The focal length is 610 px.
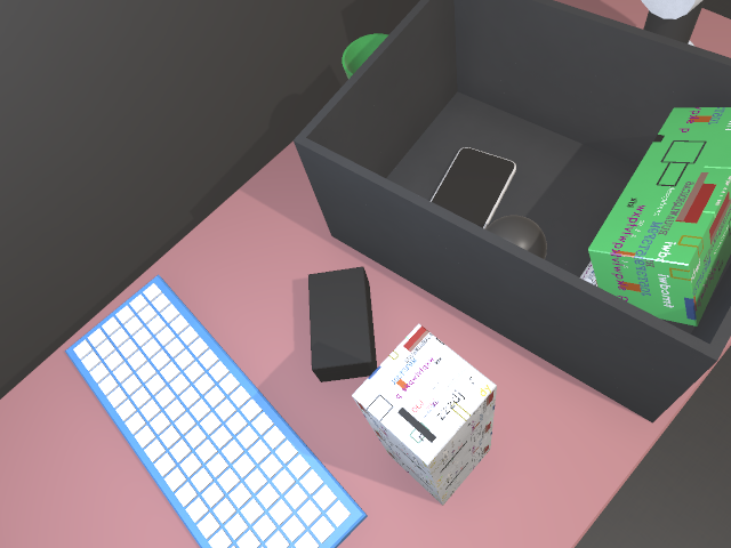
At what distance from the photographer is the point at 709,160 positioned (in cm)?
49.4

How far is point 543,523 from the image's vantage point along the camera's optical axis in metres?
0.53

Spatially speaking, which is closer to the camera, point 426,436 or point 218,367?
point 426,436

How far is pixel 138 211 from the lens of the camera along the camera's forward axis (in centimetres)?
92.4

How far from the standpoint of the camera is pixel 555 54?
2.043 feet

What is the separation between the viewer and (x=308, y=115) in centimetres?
108.1

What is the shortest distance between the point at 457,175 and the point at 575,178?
0.13m

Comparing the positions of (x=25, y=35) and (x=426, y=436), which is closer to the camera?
(x=426, y=436)

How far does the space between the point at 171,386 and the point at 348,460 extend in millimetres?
200

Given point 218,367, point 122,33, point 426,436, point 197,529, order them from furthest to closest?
1. point 122,33
2. point 218,367
3. point 197,529
4. point 426,436

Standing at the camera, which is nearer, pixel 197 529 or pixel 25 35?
pixel 197 529

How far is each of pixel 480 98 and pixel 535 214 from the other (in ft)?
0.58

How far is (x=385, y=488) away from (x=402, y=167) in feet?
1.20

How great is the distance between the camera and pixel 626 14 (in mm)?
788

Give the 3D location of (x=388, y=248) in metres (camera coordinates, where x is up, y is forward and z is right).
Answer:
(0.026, 0.619, 0.024)

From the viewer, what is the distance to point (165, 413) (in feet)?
2.03

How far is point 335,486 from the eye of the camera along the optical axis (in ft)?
1.84

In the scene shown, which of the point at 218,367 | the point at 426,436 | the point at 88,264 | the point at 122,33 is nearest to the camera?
the point at 426,436

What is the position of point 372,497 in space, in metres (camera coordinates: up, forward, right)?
(-0.207, 0.564, 0.007)

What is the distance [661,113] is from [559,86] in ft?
0.36

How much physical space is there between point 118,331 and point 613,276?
508 mm

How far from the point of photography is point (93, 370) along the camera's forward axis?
2.140 feet

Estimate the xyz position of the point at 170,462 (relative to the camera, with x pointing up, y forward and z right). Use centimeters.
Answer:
(-18.4, 59.2, -18.9)
